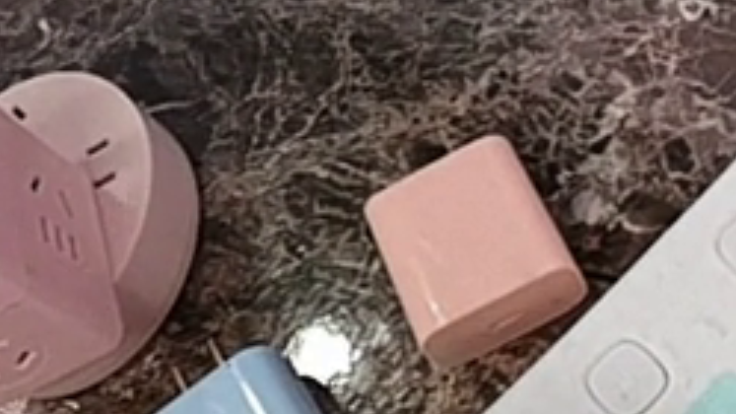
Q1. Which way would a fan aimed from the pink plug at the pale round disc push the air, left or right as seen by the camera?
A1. left

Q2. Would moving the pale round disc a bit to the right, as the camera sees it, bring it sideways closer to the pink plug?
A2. yes

